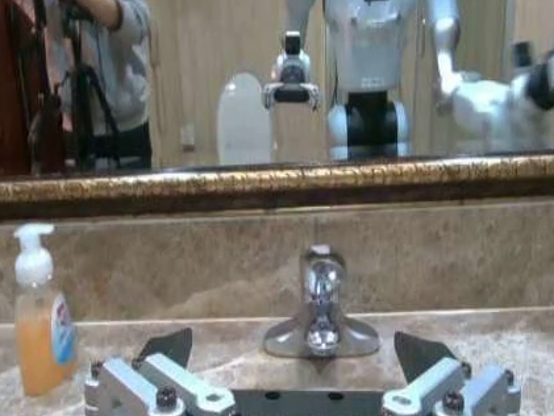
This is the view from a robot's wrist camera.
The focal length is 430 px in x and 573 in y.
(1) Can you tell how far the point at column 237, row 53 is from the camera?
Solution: 2.70 metres
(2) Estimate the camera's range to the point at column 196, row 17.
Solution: 2.67 metres
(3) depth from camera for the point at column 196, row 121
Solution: 2.78 metres
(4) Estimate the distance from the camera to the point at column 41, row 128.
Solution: 1.49 metres
